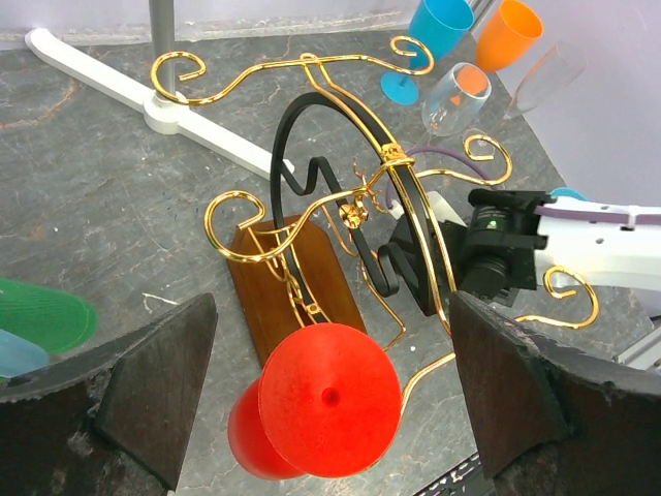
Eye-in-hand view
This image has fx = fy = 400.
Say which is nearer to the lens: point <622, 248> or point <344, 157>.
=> point <622, 248>
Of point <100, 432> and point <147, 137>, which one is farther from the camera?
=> point <147, 137>
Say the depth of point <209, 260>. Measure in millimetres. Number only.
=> 494
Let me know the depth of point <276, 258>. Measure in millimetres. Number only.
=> 506
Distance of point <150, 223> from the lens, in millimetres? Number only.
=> 489
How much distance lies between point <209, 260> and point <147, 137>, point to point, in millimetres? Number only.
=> 190
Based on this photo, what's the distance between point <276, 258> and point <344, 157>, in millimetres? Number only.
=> 210
